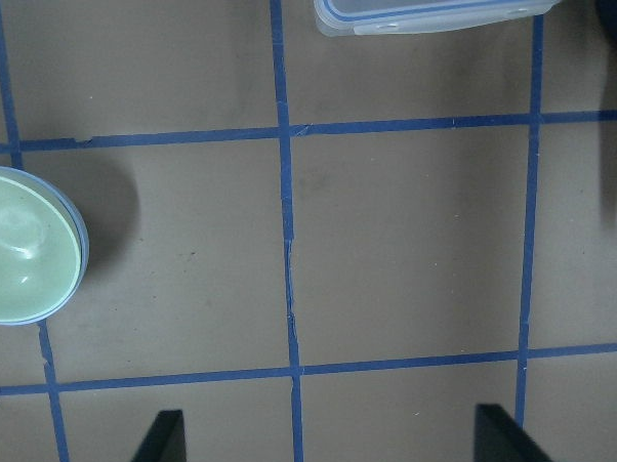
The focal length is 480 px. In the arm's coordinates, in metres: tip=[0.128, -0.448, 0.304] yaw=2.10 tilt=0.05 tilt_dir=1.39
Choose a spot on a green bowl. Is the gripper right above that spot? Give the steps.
Green bowl: at (21, 241)
Where the gripper would land: (292, 260)
Offset right in the image: about -0.248 m
Offset up in the image: about 0.028 m
Image right, in the arm's axes = (cos(yaw), sin(yaw)) = (cos(2.10), sin(2.10)) = (-0.505, 0.863)
Image up, in the arm's axes = (-sin(yaw), cos(yaw)) = (-0.863, -0.505)
Move = offset right * image right + offset up * image up = -0.248 * (-0.505, 0.863) + 0.028 * (-0.863, -0.505) = (0.101, -0.228) m
Target = tip + move = (0.128, -0.448) + (0.101, -0.228) = (0.229, -0.676) m
Distance to move = sqrt(0.101^2 + (-0.228)^2) = 0.249 m
Lined up (within 0.02 m)? 0.249 >= 0.02, so no
